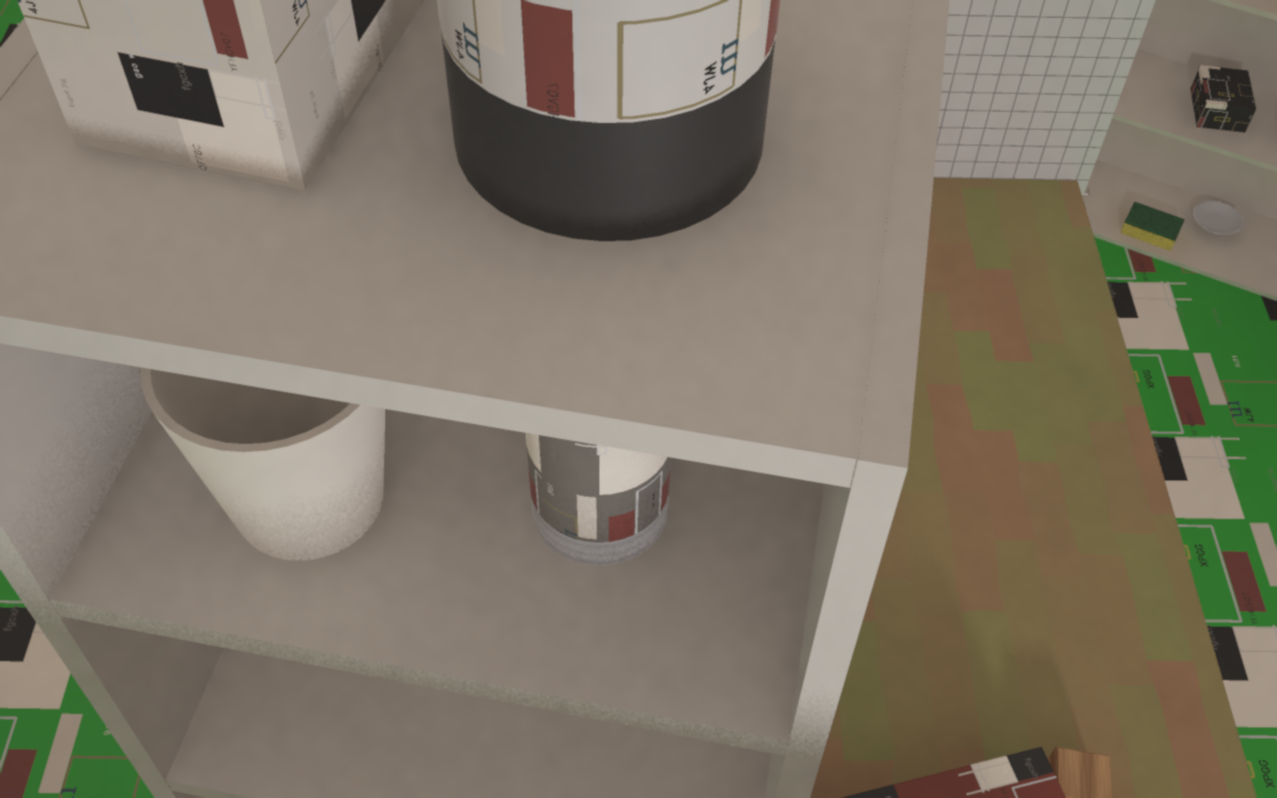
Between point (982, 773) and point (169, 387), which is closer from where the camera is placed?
point (169, 387)

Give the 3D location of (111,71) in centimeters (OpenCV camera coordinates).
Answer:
(-13.7, -8.5, 34.8)

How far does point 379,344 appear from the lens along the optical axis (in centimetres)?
33.0

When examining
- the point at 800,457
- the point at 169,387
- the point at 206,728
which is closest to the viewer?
the point at 800,457

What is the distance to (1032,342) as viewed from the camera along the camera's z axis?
1.170m

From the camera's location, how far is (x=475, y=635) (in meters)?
0.452

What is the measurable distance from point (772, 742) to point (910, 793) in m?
0.453

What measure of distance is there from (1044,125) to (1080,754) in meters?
0.615

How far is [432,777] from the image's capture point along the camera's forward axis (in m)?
0.580

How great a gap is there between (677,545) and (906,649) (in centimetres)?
55.2

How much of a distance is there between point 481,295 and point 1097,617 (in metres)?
0.785

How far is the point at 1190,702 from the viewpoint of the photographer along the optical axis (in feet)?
3.140

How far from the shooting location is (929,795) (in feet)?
2.770

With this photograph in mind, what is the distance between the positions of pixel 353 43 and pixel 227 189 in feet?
0.176

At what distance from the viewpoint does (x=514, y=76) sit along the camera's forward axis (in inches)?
12.57

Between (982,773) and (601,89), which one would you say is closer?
(601,89)

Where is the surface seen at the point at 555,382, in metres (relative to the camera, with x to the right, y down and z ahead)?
(-0.020, -0.004, 0.324)

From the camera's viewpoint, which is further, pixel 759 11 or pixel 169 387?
pixel 169 387

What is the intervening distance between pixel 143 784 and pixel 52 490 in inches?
56.82

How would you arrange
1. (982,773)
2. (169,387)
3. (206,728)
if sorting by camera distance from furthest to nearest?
(982,773), (206,728), (169,387)

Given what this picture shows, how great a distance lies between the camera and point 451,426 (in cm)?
50.7

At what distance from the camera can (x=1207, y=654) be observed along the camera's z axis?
98.1 centimetres

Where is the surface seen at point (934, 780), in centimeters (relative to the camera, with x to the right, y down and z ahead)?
(18.8, 24.3, 85.1)
